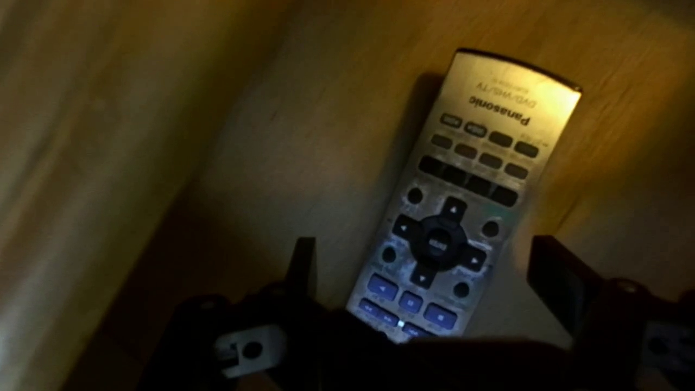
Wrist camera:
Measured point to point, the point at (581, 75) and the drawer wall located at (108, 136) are 18 cm apart.
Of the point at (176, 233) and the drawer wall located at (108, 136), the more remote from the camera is the point at (176, 233).
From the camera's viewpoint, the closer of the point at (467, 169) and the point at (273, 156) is the point at (467, 169).
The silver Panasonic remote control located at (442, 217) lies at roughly 16 cm from the camera.
